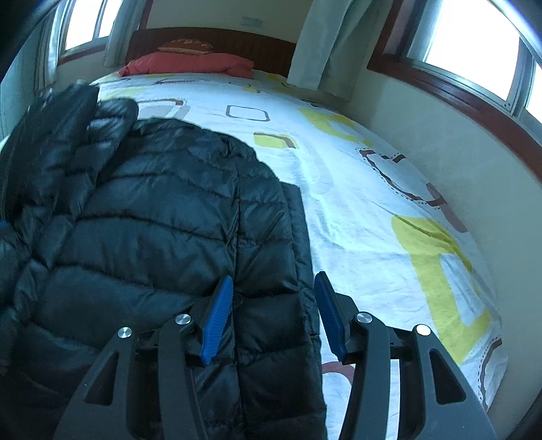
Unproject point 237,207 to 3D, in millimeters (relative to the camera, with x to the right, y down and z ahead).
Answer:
(-27, -14, 152)

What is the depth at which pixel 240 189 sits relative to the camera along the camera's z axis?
0.16 m

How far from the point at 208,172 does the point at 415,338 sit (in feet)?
0.55

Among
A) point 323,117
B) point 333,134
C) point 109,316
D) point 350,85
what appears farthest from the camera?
point 350,85

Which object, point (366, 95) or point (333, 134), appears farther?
point (366, 95)

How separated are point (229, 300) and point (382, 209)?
0.886ft

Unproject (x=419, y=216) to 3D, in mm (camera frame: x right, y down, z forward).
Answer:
(261, -20, 308)

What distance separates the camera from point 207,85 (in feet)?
2.10

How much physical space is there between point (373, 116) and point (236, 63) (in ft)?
2.89

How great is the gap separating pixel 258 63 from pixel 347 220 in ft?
5.46

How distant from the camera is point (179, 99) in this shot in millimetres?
450

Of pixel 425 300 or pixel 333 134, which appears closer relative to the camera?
pixel 425 300

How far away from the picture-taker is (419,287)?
196 millimetres

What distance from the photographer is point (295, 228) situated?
0.17 metres

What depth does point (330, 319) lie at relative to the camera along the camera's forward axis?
0.08 meters

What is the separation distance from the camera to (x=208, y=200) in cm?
14.1

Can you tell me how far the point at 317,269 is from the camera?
181mm

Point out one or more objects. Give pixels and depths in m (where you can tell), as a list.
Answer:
- bed (372, 216): 0.263 m
- wooden window sill (474, 112)
- jacket (176, 210): 0.122 m
